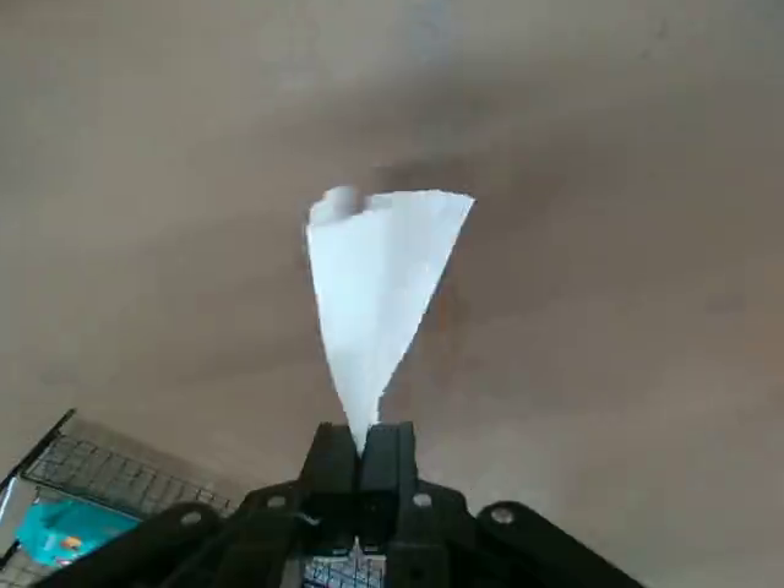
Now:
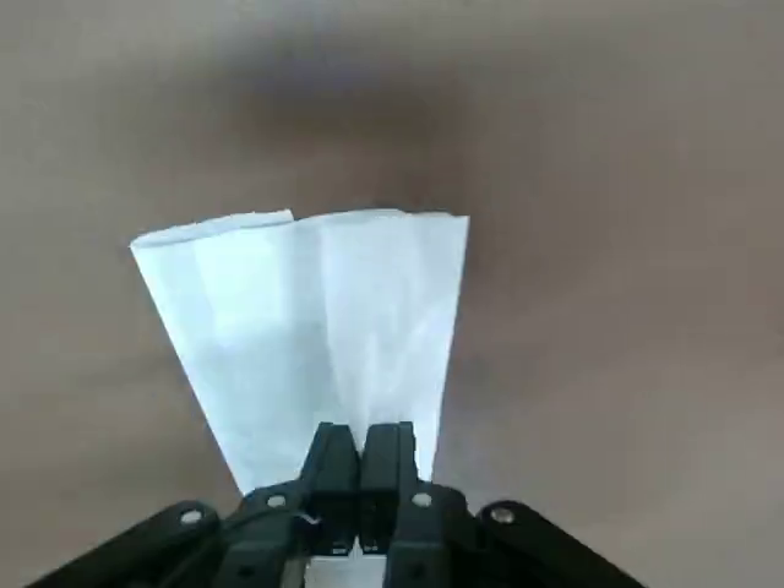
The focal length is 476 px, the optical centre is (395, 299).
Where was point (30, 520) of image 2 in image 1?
[265, 389]
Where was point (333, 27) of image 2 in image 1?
[462, 137]
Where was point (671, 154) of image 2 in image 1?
[635, 197]
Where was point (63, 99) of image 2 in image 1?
[334, 168]
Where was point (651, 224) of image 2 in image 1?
[625, 233]
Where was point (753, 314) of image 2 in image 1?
[692, 287]
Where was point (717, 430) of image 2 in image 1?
[676, 362]
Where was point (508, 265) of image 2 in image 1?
[544, 253]
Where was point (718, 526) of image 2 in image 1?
[683, 433]
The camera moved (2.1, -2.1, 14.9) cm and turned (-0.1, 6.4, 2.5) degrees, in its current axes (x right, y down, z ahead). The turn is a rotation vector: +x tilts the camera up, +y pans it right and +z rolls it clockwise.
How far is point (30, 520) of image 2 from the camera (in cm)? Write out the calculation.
Match in image 1: (265, 389)
Lens distortion: small
Corrected for the turn = (265, 389) rotated by (0.1, -6.4, -2.5) degrees = (210, 398)
Disparity in x = 210 - 30 = 180 px
Pixels from centre = 210 - 395 = -185 px
Depth = (focal length * move right - pixels from centre * move ahead) / disparity = (476 * 2.1 - (-185) * 14.9) / 180 = (999.6 - (-2756.5)) / 180 = 3756.1 / 180 = 20.9 cm
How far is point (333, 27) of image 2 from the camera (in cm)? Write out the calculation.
Match in image 1: (462, 137)
Lens distortion: small
Corrected for the turn = (462, 137) rotated by (0.1, -6.4, -2.5) degrees = (401, 136)
Disparity in y = 136 - 27 = 109 px
Pixels from centre = 136 - 299 = -163 px
Depth = (focal length * move down - pixels from centre * move ahead) / disparity = (476 * (-2.1) - (-163) * 14.9) / 109 = (-999.6 - (-2428.7)) / 109 = 1429.1 / 109 = 13.1 cm
